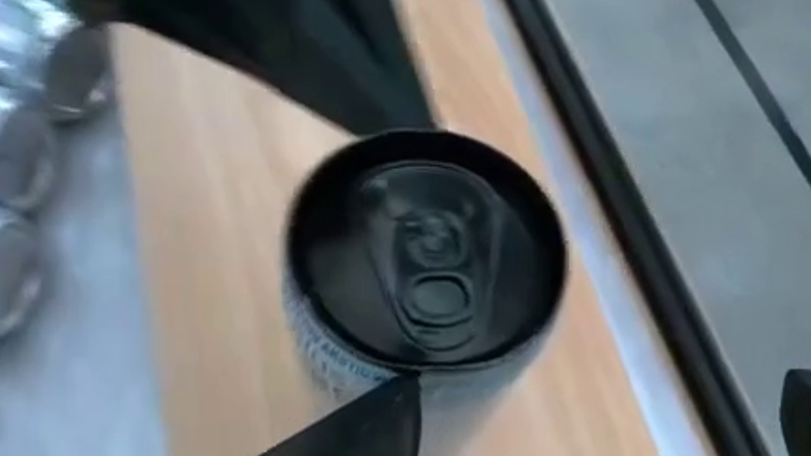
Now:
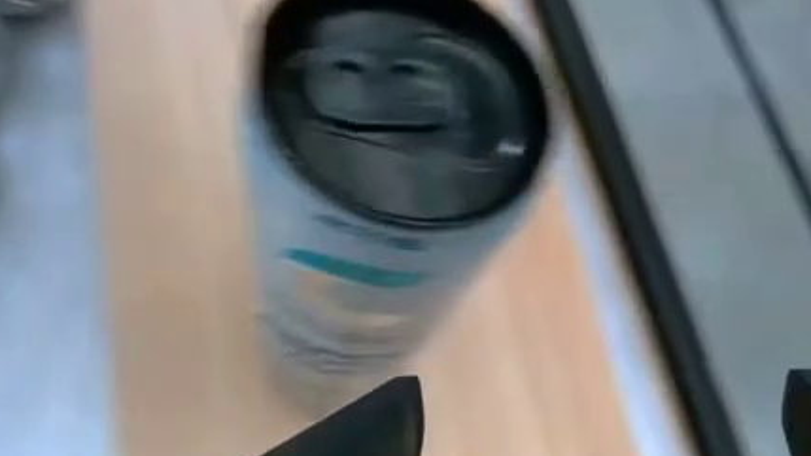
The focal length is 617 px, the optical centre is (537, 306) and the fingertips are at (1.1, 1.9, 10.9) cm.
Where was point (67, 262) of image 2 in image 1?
[120, 342]
